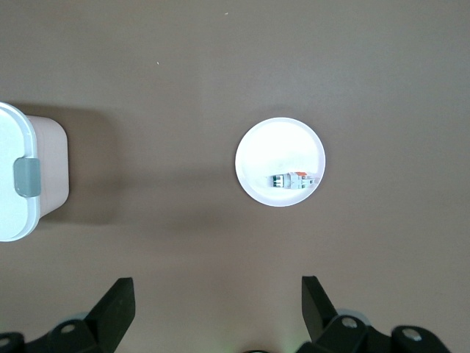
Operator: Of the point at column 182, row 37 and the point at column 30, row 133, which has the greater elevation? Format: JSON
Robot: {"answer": "point at column 30, row 133"}
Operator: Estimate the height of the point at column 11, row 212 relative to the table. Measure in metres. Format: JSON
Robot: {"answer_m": 0.155}
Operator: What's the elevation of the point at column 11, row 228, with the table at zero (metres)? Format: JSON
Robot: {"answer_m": 0.154}
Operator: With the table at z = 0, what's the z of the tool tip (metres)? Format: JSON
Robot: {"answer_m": 0.450}
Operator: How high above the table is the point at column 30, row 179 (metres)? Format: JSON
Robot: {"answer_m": 0.158}
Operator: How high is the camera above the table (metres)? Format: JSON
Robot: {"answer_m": 0.601}
